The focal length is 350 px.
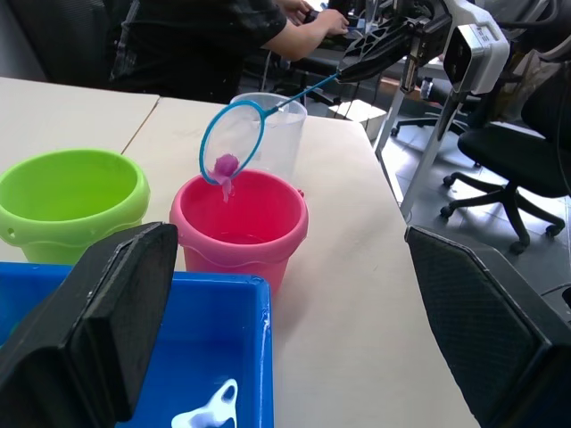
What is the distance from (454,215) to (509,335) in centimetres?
168.8

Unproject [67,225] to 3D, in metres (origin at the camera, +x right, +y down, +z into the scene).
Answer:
(-0.151, 0.010, 0.247)

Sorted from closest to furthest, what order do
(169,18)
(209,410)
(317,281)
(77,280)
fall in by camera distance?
1. (77,280)
2. (209,410)
3. (317,281)
4. (169,18)

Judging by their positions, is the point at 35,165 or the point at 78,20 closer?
the point at 35,165

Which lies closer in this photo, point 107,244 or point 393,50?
point 107,244

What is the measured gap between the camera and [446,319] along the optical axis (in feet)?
0.260

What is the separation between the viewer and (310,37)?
922 millimetres

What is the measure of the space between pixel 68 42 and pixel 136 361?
3.512 ft

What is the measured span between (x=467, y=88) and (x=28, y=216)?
0.376 m

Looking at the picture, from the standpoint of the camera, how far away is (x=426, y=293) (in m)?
0.090

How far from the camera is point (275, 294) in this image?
0.334 m

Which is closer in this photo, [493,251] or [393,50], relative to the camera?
[493,251]

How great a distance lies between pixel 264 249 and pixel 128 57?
2.652 feet

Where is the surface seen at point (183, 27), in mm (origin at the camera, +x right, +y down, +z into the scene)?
(-234, -444, 841)

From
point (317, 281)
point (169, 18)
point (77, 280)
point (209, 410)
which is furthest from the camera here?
point (169, 18)

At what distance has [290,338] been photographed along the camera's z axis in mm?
303

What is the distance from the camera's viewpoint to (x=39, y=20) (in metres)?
0.862

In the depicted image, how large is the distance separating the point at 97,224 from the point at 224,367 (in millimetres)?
141

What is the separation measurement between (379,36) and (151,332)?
0.315 m

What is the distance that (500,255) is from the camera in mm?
71

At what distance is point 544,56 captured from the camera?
38.3 centimetres

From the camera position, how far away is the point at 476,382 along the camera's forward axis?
0.069 metres

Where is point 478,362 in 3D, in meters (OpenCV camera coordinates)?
(0.039, 0.030, 0.068)
